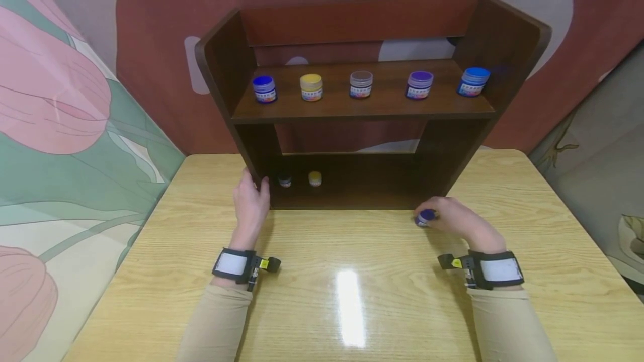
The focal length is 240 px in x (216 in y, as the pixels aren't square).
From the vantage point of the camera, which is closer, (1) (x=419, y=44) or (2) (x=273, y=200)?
(1) (x=419, y=44)

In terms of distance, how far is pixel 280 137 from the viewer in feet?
2.100

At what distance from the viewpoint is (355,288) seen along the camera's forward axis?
453 mm

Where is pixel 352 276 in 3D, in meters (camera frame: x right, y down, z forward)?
(0.064, 0.208, 0.466)

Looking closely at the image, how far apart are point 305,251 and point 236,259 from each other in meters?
0.153

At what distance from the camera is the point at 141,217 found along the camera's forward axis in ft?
1.937

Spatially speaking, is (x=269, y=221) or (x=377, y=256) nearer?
(x=377, y=256)

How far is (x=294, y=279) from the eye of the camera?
1.545ft

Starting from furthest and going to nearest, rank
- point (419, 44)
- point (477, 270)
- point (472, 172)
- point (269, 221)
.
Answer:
point (472, 172), point (269, 221), point (419, 44), point (477, 270)

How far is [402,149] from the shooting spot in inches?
27.88

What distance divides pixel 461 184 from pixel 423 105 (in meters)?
0.348

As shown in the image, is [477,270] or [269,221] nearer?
[477,270]

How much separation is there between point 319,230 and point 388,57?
426 mm

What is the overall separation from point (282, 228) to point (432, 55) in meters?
0.507

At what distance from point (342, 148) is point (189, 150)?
0.470 metres

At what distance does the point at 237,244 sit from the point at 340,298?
0.720 feet

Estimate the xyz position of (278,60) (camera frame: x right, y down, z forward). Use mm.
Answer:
(-83, -274, 484)

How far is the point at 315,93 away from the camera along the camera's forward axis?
1.200ft

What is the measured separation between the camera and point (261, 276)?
1.587ft

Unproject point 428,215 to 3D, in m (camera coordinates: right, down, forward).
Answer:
(0.232, 0.082, 0.506)

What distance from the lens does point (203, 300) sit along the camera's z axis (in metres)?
0.371

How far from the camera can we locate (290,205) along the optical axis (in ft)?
1.951

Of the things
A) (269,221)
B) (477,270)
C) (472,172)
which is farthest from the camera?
(472,172)
